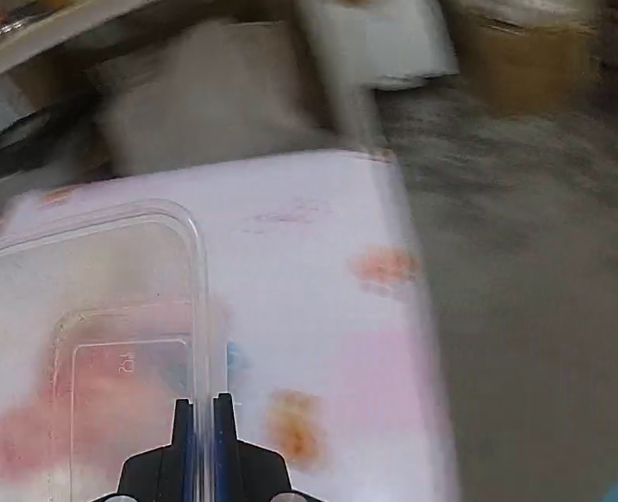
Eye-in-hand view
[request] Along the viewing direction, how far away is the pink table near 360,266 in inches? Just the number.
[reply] 17.6
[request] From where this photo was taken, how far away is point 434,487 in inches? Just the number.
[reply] 11.5
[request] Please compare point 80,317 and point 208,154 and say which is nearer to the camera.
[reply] point 80,317
